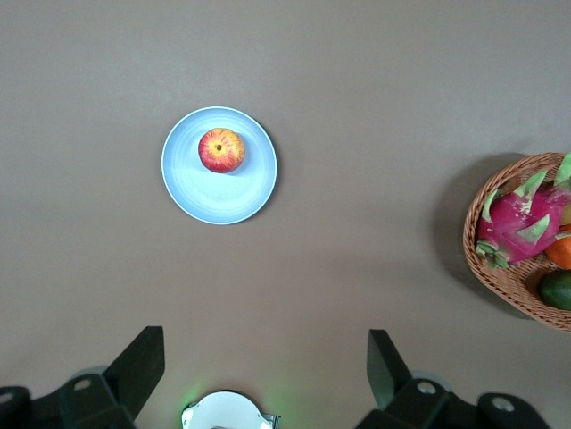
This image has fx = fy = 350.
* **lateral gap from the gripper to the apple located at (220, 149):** 95 mm left
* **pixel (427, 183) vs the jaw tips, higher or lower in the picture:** higher
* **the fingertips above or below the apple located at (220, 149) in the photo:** below
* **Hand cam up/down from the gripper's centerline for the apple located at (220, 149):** up
